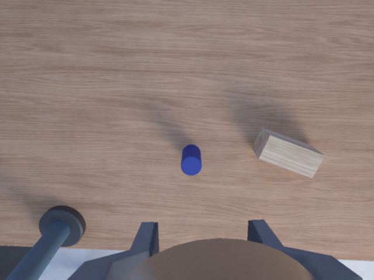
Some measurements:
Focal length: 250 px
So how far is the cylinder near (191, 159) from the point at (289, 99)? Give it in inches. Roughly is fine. 8
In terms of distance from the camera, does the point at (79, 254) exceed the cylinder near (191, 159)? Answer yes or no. Yes.
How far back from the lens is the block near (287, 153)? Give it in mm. 416
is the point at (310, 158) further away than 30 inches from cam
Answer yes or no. No.
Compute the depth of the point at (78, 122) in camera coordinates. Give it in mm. 463
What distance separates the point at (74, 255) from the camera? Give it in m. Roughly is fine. 1.57
